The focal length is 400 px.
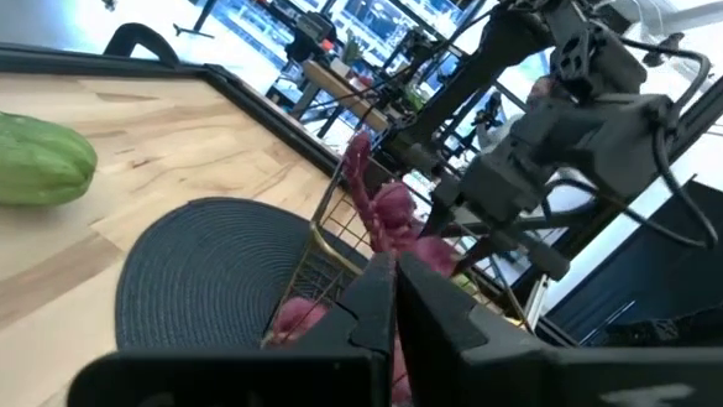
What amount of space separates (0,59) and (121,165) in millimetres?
150

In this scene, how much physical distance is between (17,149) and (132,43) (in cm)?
45.0

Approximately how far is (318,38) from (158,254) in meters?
3.401

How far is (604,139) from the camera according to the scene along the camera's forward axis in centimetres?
28.9

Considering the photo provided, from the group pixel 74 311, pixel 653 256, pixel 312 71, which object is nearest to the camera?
pixel 74 311

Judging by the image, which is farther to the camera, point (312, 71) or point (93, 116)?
point (312, 71)

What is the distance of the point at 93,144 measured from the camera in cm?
38.1

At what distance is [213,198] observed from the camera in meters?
0.440

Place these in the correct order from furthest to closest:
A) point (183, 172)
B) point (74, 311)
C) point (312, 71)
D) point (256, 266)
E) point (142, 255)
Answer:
point (312, 71) > point (183, 172) > point (256, 266) > point (142, 255) > point (74, 311)

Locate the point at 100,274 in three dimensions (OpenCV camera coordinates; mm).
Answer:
(-182, 49, 274)

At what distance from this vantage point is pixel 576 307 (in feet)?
10.926

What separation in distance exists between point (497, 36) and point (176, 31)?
4200mm

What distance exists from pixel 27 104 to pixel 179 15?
4.470 m

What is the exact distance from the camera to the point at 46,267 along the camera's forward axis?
25.3 cm

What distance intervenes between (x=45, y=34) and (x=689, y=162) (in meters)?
4.915

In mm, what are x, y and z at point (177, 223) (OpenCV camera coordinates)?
(-171, 18, 368)

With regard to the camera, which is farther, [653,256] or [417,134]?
[653,256]

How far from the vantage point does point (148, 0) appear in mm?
4021

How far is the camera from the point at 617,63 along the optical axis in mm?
345

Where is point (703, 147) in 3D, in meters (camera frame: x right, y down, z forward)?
(2.901, -0.471, 3.395)

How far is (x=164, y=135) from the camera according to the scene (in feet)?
1.586

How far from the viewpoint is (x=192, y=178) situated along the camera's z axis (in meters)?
0.446

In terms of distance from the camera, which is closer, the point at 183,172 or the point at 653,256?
the point at 183,172
